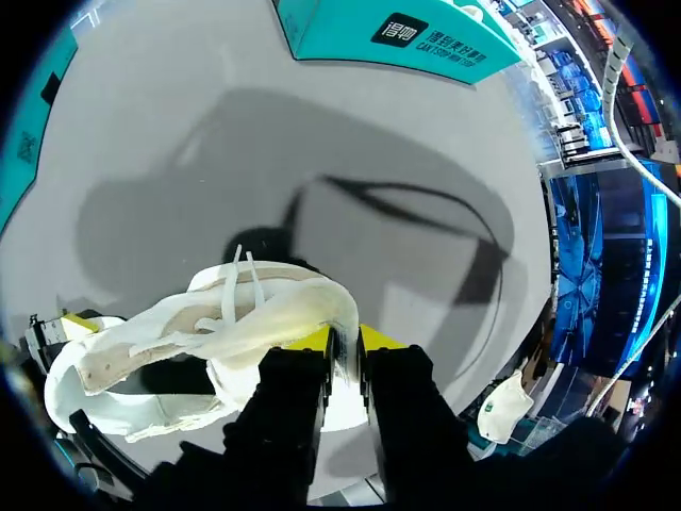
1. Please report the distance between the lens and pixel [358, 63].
22.2 centimeters
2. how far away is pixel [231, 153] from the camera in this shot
17.2 centimeters
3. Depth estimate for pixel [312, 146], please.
20.2 centimeters
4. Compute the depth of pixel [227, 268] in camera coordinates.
16.1 centimeters
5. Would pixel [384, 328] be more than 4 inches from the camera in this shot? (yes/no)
yes
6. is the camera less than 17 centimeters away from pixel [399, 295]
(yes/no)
no
